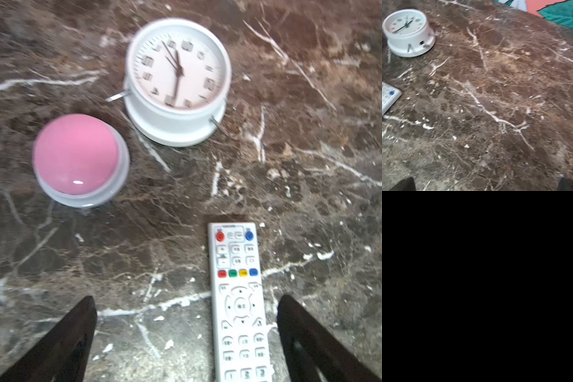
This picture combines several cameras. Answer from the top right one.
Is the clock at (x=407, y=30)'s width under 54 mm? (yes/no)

no

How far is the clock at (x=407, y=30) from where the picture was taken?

approximately 354 mm

